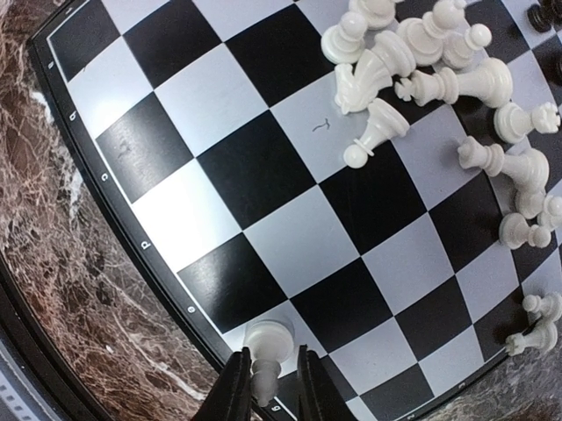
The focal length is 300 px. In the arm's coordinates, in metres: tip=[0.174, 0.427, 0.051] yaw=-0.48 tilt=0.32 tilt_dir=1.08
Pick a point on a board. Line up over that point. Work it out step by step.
Board: pixel (205, 131)
Where the gripper would land: (273, 363)
Gap right in the picture ≈ -0.024 m
Gap up in the picture ≈ 0.079 m
Picture right, in the arm's axes = (cos(yaw), sin(yaw)) = (cos(-0.48), sin(-0.48)) = (0.887, -0.462)
Picture up, in the arm's axes = (-sin(yaw), cos(yaw)) = (0.462, 0.887)
Move = gap right × picture right + gap up × picture up = -0.024 × (0.887, -0.462) + 0.079 × (0.462, 0.887) = (0.015, 0.081) m
New position = tip + move = (0.174, 0.427) + (0.015, 0.081) = (0.189, 0.508) m
Length of the move = √(0.015² + 0.081²) = 0.082 m
Lined up already (within 0.02 m)? 0.082 ≥ 0.02, so no
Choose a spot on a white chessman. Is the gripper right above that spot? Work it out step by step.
White chessman: pixel (488, 82)
Where the gripper would land: (273, 363)
Gap right in the picture ≈ 0.078 m
Gap up in the picture ≈ 0.098 m
Picture right, in the arm's axes = (cos(yaw), sin(yaw)) = (cos(-0.48), sin(-0.48)) = (0.887, -0.462)
Picture up, in the arm's axes = (-sin(yaw), cos(yaw)) = (0.462, 0.887)
Move = gap right × picture right + gap up × picture up = 0.078 × (0.887, -0.462) + 0.098 × (0.462, 0.887) = (0.114, 0.051) m
New position = tip + move = (0.174, 0.427) + (0.114, 0.051) = (0.288, 0.478) m
Length of the move = √(0.114² + 0.051²) = 0.125 m
Lined up (within 0.02 m)? 0.125 ≥ 0.02, so no
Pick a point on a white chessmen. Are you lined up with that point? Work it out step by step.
White chessmen: pixel (344, 39)
Where the gripper would land: (273, 363)
Gap right in the picture ≈ 0.024 m
Gap up in the picture ≈ 0.108 m
Picture right, in the arm's axes = (cos(yaw), sin(yaw)) = (cos(-0.48), sin(-0.48)) = (0.887, -0.462)
Picture up, in the arm's axes = (-sin(yaw), cos(yaw)) = (0.462, 0.887)
Move = gap right × picture right + gap up × picture up = 0.024 × (0.887, -0.462) + 0.108 × (0.462, 0.887) = (0.071, 0.085) m
New position = tip + move = (0.174, 0.427) + (0.071, 0.085) = (0.245, 0.512) m
Length of the move = √(0.071² + 0.085²) = 0.111 m
Lined up (within 0.02 m)? 0.111 ≥ 0.02, so no
